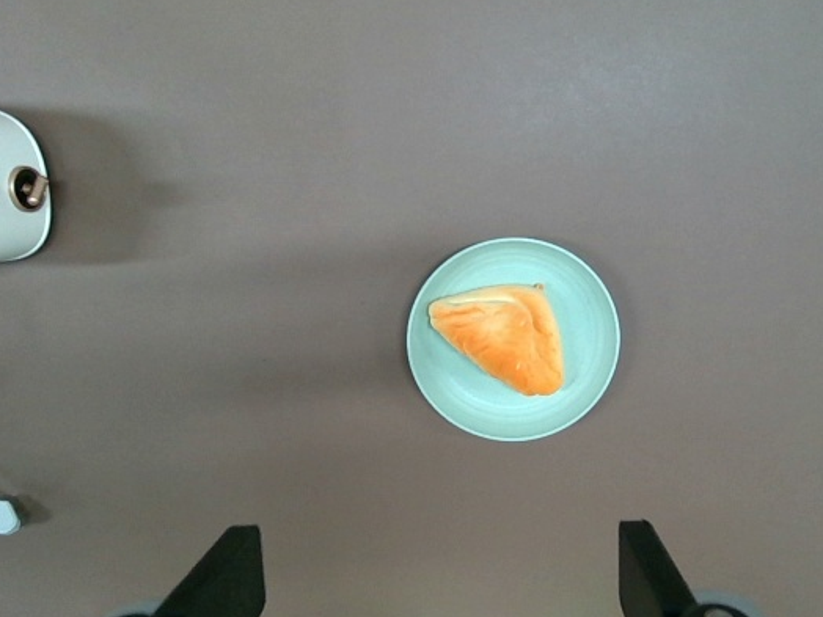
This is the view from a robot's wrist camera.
How far ahead of the fingertips, in the direction they point, is the green plate located at (468, 396)? Tell me briefly. Around 43.4 centimetres to go.
